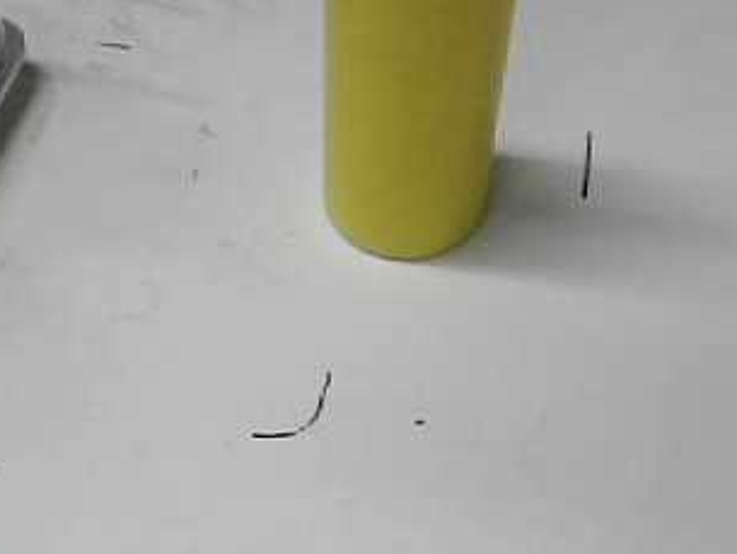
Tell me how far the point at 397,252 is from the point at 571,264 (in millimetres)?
67

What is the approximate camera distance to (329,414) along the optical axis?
0.403m

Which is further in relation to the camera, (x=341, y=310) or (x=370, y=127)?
(x=341, y=310)

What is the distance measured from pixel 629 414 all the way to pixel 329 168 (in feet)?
0.453

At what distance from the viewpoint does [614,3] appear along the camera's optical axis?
554 mm

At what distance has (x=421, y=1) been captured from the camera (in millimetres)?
357

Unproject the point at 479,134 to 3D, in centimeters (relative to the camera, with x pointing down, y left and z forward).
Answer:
(-5.0, -3.9, 41.8)

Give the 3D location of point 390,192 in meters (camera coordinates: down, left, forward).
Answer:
(-0.030, -0.008, 0.423)

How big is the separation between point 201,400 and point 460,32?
149 millimetres

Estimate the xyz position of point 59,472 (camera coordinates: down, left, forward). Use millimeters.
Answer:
(63, 100, 386)

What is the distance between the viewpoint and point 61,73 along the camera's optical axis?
1.678 ft

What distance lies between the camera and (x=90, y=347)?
0.418m

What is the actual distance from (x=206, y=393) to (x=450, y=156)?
0.118 meters

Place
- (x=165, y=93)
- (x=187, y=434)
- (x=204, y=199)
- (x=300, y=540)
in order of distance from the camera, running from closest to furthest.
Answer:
(x=300, y=540) → (x=187, y=434) → (x=204, y=199) → (x=165, y=93)

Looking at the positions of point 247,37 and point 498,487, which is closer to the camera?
point 498,487

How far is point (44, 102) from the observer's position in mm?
499

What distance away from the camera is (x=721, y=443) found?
1.311 feet

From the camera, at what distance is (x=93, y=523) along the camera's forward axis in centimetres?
37.4

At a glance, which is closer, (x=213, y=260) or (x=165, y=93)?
(x=213, y=260)

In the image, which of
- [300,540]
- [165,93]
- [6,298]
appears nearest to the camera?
[300,540]

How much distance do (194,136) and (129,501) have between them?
6.67 inches

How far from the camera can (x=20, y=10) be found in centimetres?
53.6

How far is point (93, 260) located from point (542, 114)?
7.72 inches
